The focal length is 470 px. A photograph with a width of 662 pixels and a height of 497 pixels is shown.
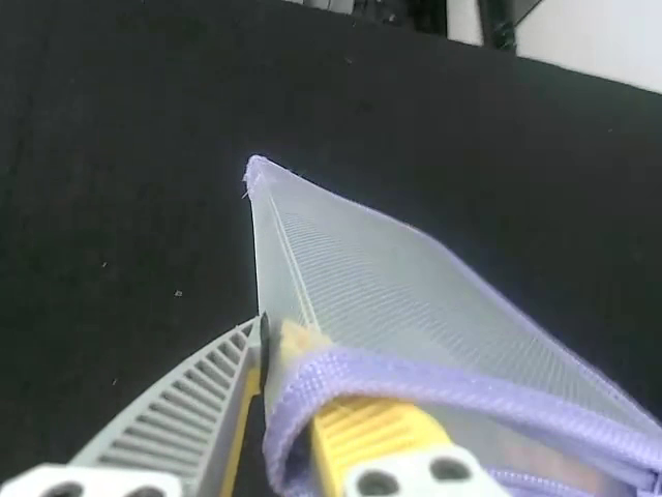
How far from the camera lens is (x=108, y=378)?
0.866ft

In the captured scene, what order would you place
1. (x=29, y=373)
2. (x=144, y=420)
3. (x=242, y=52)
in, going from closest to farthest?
1. (x=144, y=420)
2. (x=29, y=373)
3. (x=242, y=52)

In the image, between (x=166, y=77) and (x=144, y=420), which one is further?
(x=166, y=77)

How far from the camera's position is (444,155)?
34.6 centimetres

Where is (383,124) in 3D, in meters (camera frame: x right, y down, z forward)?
(0.047, -0.084, 0.340)

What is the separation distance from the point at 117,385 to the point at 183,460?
21.0 cm

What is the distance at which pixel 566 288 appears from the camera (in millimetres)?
342

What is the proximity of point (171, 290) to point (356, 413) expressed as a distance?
212 millimetres

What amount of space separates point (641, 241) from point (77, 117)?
415 mm

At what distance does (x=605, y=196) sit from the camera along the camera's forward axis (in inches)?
14.51

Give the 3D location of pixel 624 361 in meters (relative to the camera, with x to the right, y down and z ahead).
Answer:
(0.220, 0.087, 0.339)

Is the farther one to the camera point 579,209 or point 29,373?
point 579,209

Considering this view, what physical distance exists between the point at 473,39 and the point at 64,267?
1.024 metres

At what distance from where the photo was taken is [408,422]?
0.087 m

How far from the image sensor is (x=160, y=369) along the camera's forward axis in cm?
27.1

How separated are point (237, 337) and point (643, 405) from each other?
34.4cm

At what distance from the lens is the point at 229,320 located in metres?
0.285

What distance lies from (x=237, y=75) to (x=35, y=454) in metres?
0.257

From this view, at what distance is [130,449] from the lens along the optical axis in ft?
0.262

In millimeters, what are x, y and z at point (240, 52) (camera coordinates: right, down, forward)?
(-55, -131, 328)

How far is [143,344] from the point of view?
10.71 inches

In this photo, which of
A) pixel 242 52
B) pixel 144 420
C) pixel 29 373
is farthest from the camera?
pixel 242 52
